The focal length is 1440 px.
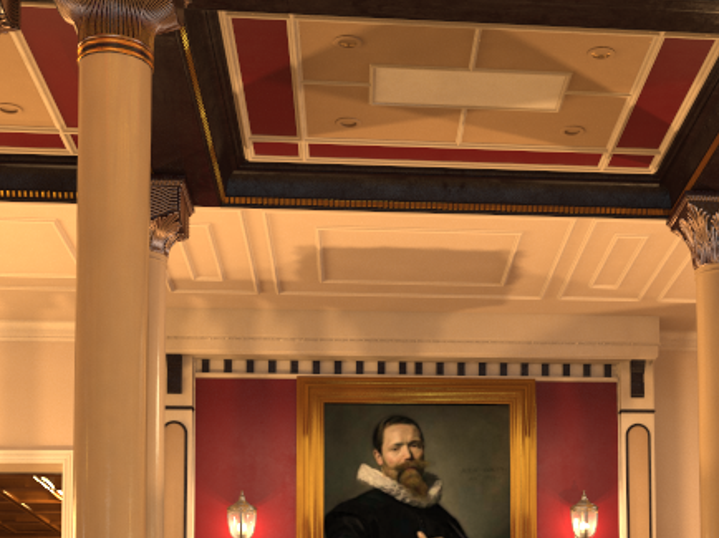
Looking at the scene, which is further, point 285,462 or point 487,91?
point 285,462

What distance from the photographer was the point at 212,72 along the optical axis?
390 inches

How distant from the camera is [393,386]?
15573 mm

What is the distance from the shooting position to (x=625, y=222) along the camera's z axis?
1283 centimetres

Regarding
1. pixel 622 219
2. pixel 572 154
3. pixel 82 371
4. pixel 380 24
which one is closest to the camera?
pixel 82 371

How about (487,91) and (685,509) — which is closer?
(487,91)

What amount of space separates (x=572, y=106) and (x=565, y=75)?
1.70 ft

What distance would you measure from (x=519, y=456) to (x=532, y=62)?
6.50m

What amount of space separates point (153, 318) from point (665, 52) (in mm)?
3986

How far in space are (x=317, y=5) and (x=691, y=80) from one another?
278cm

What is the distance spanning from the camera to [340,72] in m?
10.0

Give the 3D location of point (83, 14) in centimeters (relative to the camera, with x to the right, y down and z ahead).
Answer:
(-136, -120, 793)

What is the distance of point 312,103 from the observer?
10463 mm

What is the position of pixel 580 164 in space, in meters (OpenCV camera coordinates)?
(1.66, -0.79, 11.33)

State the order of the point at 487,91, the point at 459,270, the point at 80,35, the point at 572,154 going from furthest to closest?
the point at 459,270 > the point at 572,154 > the point at 487,91 > the point at 80,35

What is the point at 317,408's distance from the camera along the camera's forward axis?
50.9ft

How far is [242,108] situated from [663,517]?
7402mm

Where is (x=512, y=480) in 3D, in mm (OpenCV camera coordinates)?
(1614, 2200, 15306)

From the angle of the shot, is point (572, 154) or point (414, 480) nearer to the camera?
point (572, 154)

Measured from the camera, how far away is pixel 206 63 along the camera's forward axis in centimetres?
976

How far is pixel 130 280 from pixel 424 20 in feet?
9.15

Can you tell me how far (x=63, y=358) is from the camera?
52.3 ft

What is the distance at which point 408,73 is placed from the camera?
997 centimetres
